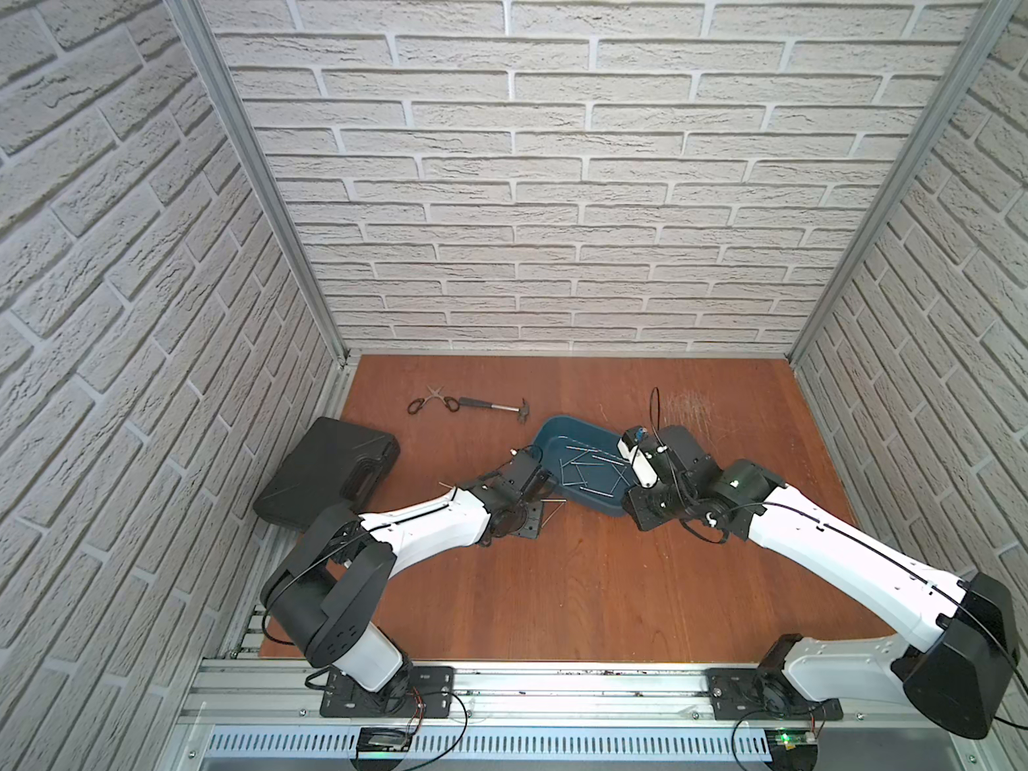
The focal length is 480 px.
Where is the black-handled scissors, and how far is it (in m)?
(415, 406), 1.120 m
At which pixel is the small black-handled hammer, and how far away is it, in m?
(523, 411), 1.103 m
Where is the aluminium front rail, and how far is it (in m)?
(496, 714), 0.748 m
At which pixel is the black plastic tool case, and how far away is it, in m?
(333, 458), 0.965 m
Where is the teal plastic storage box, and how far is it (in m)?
(589, 464), 1.022 m
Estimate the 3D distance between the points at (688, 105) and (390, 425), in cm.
86.9
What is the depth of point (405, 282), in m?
1.112
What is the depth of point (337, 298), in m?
1.137
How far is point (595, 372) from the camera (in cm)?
120.1
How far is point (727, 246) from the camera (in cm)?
103.6
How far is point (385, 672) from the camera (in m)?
0.624
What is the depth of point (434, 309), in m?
1.167
